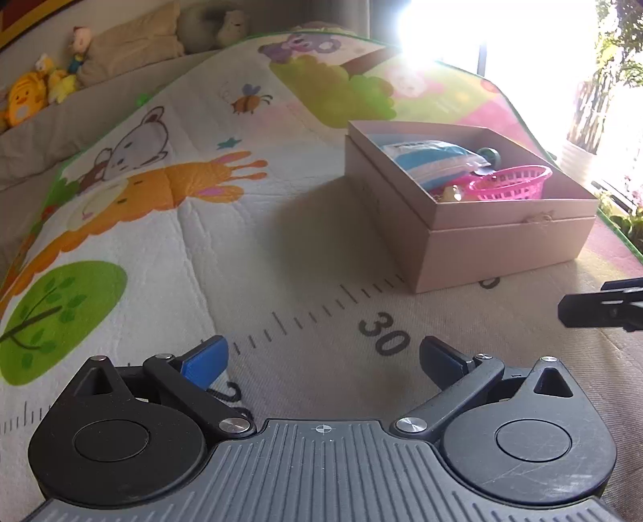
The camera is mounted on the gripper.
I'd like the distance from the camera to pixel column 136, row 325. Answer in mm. 177 mm.
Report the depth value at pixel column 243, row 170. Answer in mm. 372 mm.
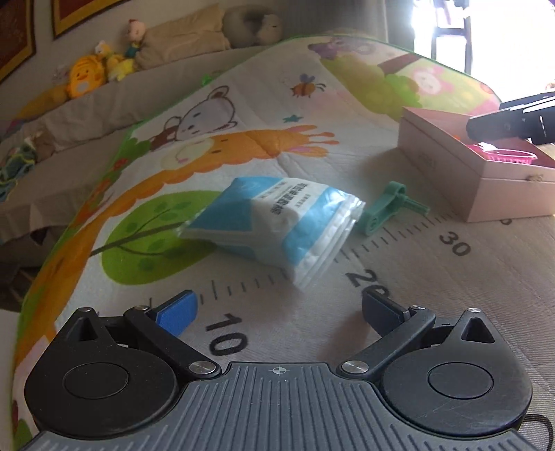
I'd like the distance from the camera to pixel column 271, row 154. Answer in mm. 359 mm.
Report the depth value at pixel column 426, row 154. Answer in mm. 278 mm.
